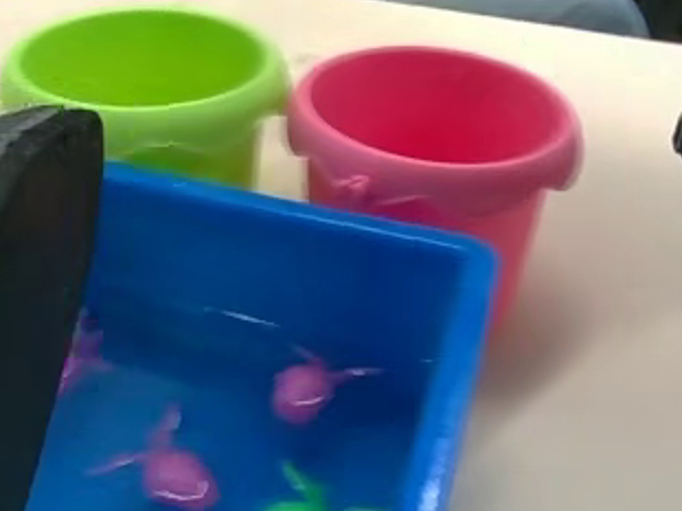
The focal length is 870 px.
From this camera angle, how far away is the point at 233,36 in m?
0.362

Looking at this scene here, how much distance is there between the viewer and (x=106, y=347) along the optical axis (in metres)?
0.320

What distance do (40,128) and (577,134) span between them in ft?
0.880

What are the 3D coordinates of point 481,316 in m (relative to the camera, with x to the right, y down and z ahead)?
(0.039, 0.016, 0.241)

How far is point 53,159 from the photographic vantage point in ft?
0.260

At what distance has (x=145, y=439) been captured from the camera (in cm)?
28.2

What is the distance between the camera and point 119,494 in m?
0.264

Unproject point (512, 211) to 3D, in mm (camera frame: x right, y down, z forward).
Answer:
(60, -16, 305)

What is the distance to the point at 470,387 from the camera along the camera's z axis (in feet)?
0.715

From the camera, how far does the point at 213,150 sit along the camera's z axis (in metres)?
0.317

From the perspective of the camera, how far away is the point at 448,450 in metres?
0.201

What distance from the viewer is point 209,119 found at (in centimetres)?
31.3

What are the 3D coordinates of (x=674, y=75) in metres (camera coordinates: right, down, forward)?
(0.206, -0.111, 0.526)
